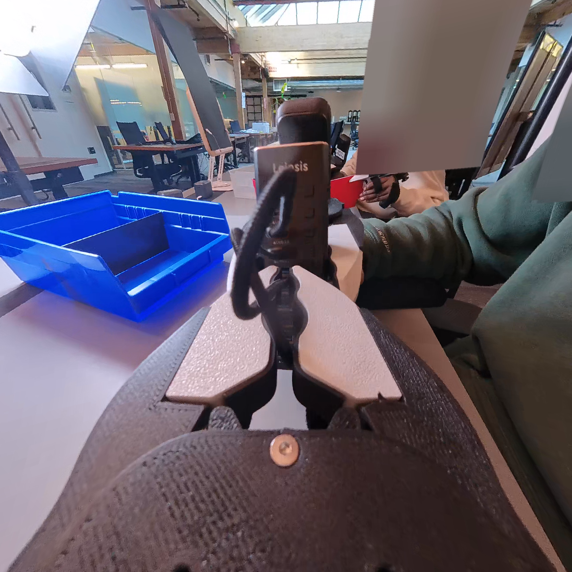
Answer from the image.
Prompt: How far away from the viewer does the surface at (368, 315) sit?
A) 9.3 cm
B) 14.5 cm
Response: A)

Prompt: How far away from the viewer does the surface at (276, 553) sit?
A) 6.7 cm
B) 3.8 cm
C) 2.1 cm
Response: B)

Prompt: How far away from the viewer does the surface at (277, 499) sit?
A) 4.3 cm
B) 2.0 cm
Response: A)

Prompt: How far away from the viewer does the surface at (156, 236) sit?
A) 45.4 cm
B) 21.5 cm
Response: A)

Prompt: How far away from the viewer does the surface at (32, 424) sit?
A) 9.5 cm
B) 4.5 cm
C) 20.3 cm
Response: C)

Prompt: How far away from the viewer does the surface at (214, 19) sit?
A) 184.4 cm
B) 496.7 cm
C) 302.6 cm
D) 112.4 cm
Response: B)

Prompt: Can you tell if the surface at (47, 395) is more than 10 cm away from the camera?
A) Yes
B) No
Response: A)

